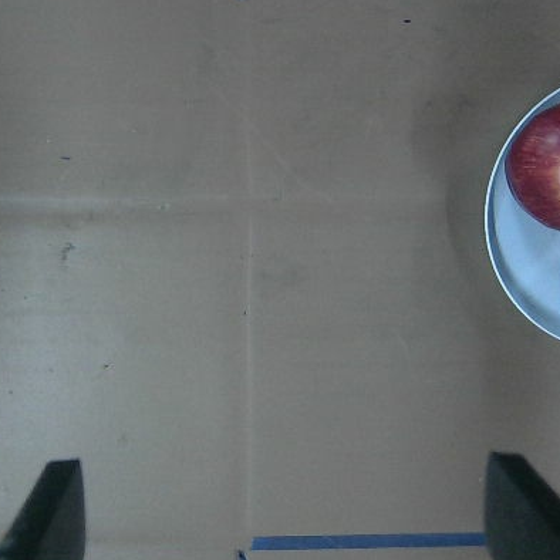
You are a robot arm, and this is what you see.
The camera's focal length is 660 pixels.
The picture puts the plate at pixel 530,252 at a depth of 43.3 centimetres.
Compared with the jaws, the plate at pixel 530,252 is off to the right.
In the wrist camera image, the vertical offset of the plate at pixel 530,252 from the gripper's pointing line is 1.9 centimetres up.
